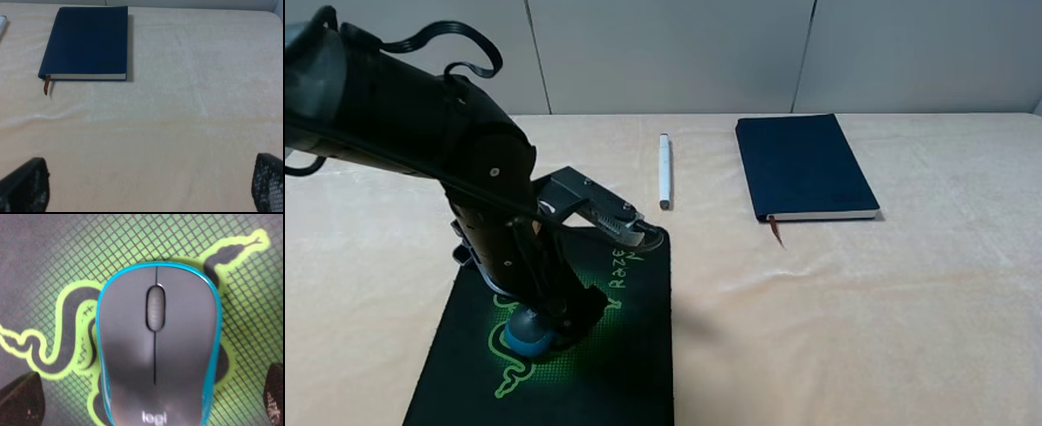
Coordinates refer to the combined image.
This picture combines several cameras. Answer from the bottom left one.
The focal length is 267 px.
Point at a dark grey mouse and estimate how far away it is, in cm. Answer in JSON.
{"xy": [157, 347], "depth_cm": 11.4}
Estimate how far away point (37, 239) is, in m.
0.134
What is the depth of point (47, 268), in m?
0.139
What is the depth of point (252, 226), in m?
0.122
